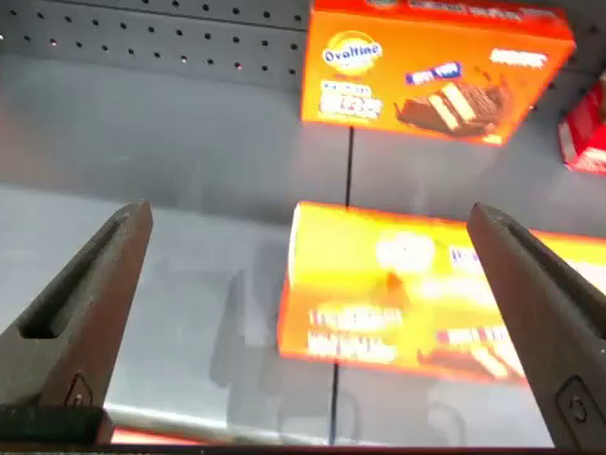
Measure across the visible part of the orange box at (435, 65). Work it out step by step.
Real size ≈ 20.1 cm
Opposite edges: (307, 51), (549, 79)
Size in pixels = sqrt((549 - 307)^2 + (79 - 51)^2) = 244 px
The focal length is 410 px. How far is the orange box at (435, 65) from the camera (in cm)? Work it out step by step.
Distance = focal length * real size / size in pixels = 410 * 20.1 / 244 = 33.8 cm
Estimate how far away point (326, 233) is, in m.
0.188
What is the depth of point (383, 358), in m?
0.247
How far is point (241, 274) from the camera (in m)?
0.299
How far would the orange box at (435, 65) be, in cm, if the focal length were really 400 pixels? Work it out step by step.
Distance = focal length * real size / size in pixels = 400 * 20.1 / 244 = 33.0 cm
